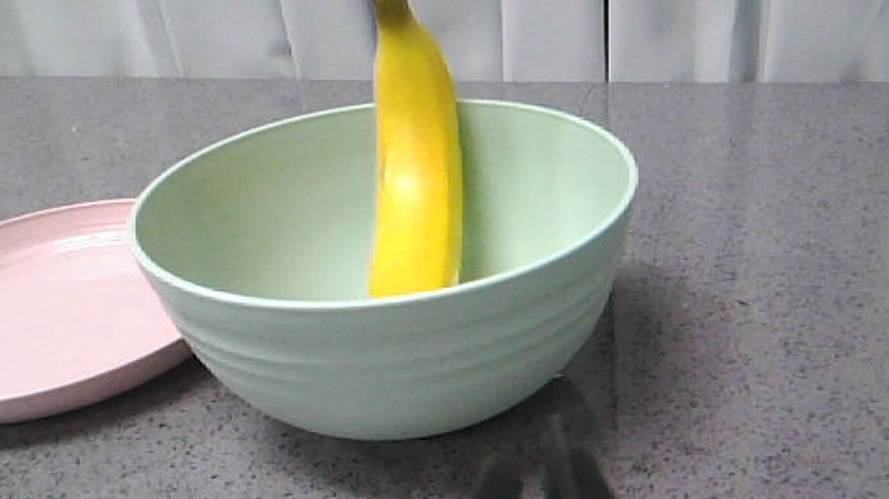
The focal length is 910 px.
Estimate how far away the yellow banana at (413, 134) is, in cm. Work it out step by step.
True size ≈ 3.8 cm
Opposite edges: (376, 134), (460, 134)
Size in the image = 460 - 376 = 84 px
Distance from the camera = focal length * true size / size in the image = 910 * 3.8 / 84 = 41.2 cm
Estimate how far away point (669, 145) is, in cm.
64.6
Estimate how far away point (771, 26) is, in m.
0.73
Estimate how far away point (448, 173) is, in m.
0.41
